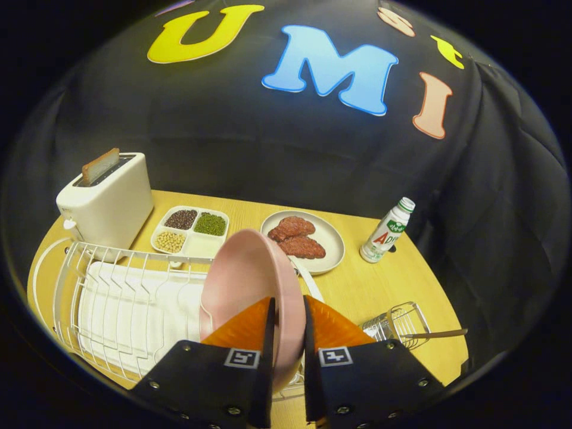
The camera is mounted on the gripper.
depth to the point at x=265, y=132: 47.9 cm
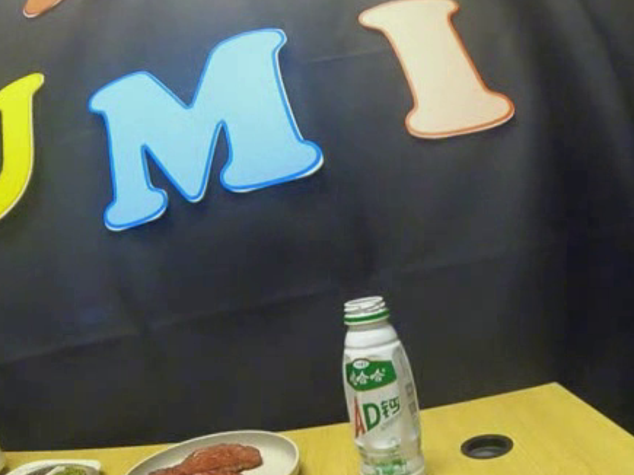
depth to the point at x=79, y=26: 76.4 cm
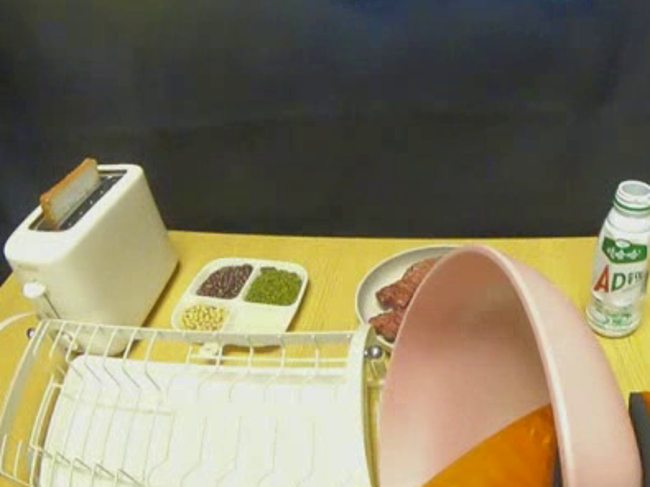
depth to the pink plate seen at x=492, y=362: 21.8 cm
